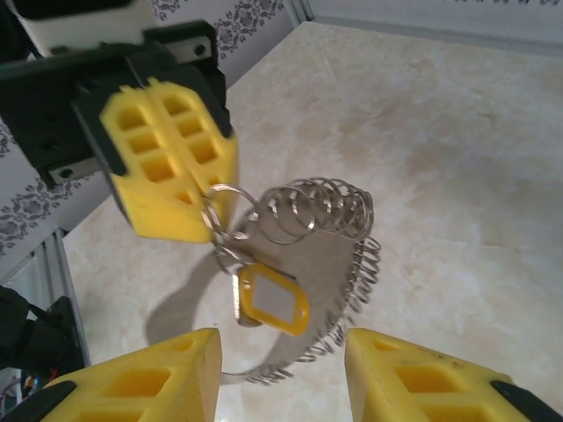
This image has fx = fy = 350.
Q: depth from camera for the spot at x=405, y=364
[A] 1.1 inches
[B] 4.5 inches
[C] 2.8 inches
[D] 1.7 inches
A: C
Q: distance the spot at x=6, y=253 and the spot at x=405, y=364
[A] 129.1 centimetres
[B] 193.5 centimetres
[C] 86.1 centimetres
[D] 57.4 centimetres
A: C
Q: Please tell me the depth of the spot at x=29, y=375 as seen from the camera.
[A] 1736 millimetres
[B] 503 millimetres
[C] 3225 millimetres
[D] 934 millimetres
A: B
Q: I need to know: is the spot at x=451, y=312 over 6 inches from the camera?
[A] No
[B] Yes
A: B
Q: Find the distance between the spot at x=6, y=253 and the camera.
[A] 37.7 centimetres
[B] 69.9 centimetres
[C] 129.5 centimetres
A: B
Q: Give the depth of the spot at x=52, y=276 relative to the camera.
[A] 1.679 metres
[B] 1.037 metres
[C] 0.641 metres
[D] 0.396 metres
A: C
